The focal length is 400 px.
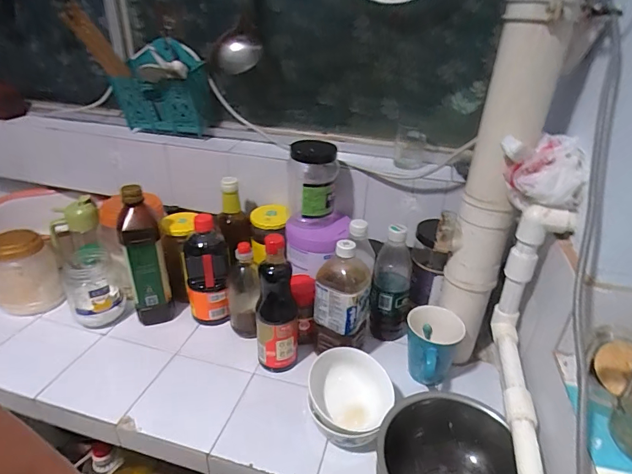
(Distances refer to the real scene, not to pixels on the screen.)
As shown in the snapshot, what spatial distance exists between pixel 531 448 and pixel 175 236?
640mm

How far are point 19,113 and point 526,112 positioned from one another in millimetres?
1138

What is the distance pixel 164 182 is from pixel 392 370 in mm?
632

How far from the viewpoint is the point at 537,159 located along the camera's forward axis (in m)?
0.52

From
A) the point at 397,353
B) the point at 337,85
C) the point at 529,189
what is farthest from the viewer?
the point at 337,85

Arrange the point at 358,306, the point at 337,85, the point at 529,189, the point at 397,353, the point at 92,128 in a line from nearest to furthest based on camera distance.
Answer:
the point at 529,189 < the point at 358,306 < the point at 397,353 < the point at 337,85 < the point at 92,128

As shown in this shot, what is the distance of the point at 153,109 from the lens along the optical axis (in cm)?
85.2

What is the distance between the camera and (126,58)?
861mm

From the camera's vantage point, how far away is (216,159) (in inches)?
32.78

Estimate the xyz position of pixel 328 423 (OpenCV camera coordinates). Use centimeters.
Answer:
(1.6, 24.7, 53.2)

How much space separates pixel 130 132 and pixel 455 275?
2.496 ft

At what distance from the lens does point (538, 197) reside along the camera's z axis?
19.96 inches

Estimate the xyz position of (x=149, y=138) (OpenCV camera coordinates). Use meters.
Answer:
(-0.369, -0.219, 0.888)

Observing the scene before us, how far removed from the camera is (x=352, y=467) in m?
0.55

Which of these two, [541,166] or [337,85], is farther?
[337,85]

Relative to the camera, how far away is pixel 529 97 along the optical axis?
1.634 ft

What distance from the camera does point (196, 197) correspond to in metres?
0.92

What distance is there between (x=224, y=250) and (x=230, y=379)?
8.88 inches

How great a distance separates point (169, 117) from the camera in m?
0.86

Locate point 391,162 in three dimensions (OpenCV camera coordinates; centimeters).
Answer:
(15.1, -14.9, 80.1)

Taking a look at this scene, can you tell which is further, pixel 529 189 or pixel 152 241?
pixel 152 241

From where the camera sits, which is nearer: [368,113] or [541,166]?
[541,166]

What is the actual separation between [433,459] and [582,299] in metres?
0.28
